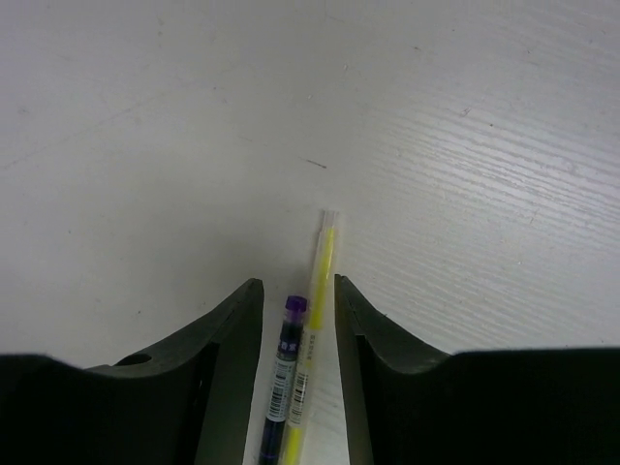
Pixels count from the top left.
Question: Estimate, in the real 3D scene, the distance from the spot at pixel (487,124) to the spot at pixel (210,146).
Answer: They're about 12.1cm apart.

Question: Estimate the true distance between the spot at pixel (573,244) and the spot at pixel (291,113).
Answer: About 13.3cm.

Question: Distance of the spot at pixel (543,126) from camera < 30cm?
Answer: yes

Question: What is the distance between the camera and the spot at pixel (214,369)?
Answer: It's about 7.5cm away.

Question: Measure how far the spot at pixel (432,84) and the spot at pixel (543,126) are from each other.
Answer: Around 4.9cm, point to point.

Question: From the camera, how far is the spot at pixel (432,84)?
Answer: Depth: 16.1cm.

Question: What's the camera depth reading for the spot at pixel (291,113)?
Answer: Around 16.9cm.

